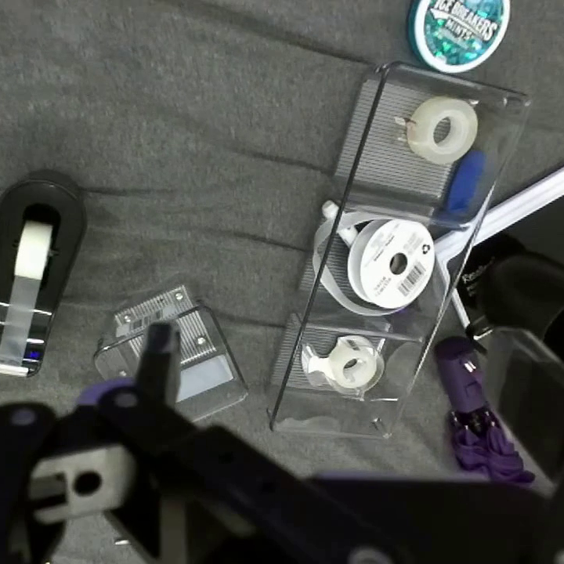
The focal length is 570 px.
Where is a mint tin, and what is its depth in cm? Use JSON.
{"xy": [457, 32], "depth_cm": 45.6}
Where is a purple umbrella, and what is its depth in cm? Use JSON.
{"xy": [482, 423], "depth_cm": 61.9}
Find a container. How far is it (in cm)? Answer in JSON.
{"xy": [419, 207], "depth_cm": 53.7}
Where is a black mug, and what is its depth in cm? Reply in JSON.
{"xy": [559, 305], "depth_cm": 45.3}
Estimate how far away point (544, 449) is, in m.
0.132
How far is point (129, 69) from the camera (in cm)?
44.3
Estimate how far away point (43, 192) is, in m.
0.409
